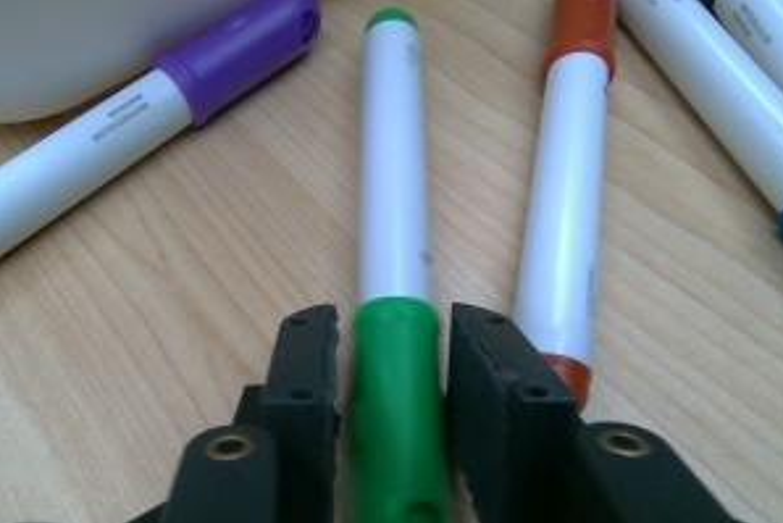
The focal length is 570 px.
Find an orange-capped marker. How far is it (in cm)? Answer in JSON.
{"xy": [563, 195], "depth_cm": 12.1}
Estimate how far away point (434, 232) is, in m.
0.131
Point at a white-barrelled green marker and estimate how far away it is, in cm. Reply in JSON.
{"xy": [392, 432], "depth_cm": 8.0}
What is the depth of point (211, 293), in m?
0.124
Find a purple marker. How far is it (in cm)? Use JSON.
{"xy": [48, 166], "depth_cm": 12.3}
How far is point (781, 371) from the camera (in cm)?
11.4
